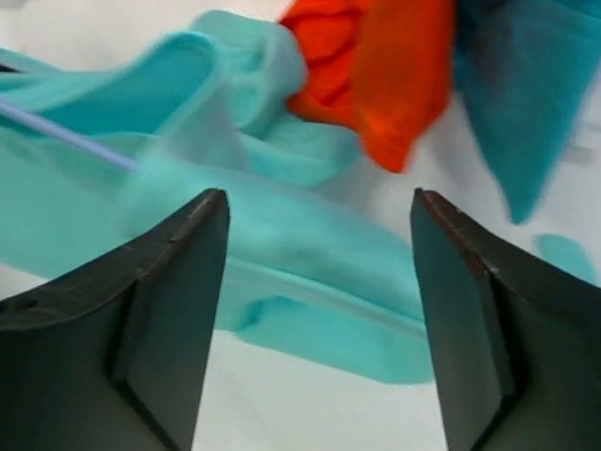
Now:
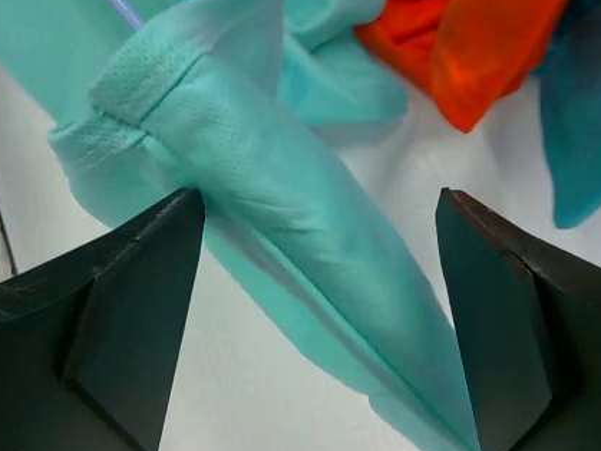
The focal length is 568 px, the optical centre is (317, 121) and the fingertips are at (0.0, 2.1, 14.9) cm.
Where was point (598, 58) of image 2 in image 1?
[493, 66]
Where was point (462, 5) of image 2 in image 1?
[362, 64]
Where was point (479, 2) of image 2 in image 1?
[373, 59]
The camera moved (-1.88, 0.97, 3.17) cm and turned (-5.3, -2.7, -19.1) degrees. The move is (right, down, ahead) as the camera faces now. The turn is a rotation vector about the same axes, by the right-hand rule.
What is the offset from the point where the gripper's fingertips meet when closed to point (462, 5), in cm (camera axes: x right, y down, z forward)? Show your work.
In image 1: (362, 64)
Lens distortion: small
With the camera's turn undone = (362, 64) rotated by (5.3, 2.7, 19.1) degrees = (415, 34)
Disparity in x = 415 - 462 = -47 px
Pixels from centre = 415 - 317 = 98 px
Depth = (focal length * move right - pixels from centre * move ahead) / disparity = (568 * (-1.88) - 98 * 3.17) / (-47) = (-1067.84 - 310.66) / (-47) = -1378.5 / (-47) = 29.3 cm
Right of the camera = (x - centre x) * depth / focal length = (462 - 317) * 29.3 / 568 = 7.5 cm
Down from the camera = (y - centre y) * depth / focal length = (5 - 121) * 29.3 / 568 = -6.0 cm
From the fingertips = (right, down, depth) - fingertips = (7.5, -6.0, 29.3) - (0.0, 2.1, 14.9) = (7.5, -8.1, 14.4) cm
Between the fingers? no
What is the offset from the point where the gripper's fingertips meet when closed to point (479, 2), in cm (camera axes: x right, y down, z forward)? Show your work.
In image 1: (373, 59)
Lens distortion: small
With the camera's turn undone = (373, 59) rotated by (5.3, 2.7, 19.1) degrees = (427, 32)
Disparity in x = 427 - 479 = -52 px
Pixels from centre = 427 - 317 = 110 px
Depth = (focal length * move right - pixels from centre * move ahead) / disparity = (568 * (-1.88) - 110 * 3.17) / (-52) = (-1067.84 - 348.7) / (-52) = -1416.54 / (-52) = 27.2 cm
Right of the camera = (x - centre x) * depth / focal length = (479 - 317) * 27.2 / 568 = 7.8 cm
Down from the camera = (y - centre y) * depth / focal length = (2 - 121) * 27.2 / 568 = -5.7 cm
From the fingertips = (right, down, depth) - fingertips = (7.8, -5.7, 27.2) - (0.0, 2.1, 14.9) = (7.8, -7.8, 12.3) cm
Between the fingers? no
